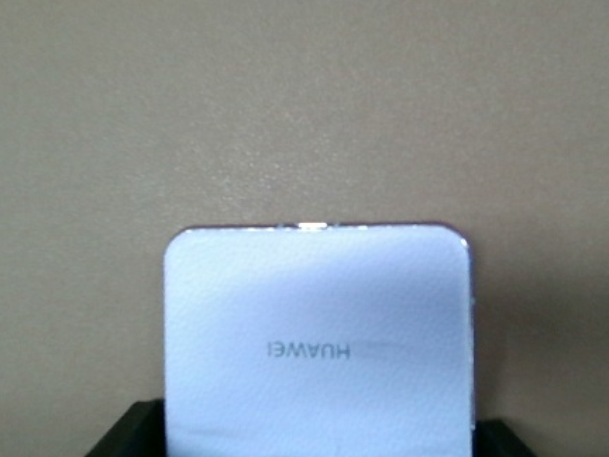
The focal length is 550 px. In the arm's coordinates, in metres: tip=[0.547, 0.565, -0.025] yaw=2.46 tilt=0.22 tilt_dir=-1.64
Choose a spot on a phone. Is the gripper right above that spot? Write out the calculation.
Phone: pixel (319, 346)
Going straight down, the gripper lands at: (328, 419)
Gap right in the picture ≈ 0.004 m
Gap up in the picture ≈ 0.028 m
Picture right, in the arm's axes = (cos(yaw), sin(yaw)) = (cos(2.46), sin(2.46)) = (-0.777, 0.630)
Picture up, in the arm's axes = (-sin(yaw), cos(yaw)) = (-0.630, -0.777)
Move = gap right × picture right + gap up × picture up = 0.004 × (-0.777, 0.630) + 0.028 × (-0.630, -0.777) = (-0.021, -0.019) m
Goal = tip + move = (0.547, 0.565) + (-0.021, -0.019) = (0.526, 0.546) m
Length of the move = √((-0.021)² + (-0.019)²) = 0.028 m
Lined up (within 0.02 m)? 0.028 ≥ 0.02, so no
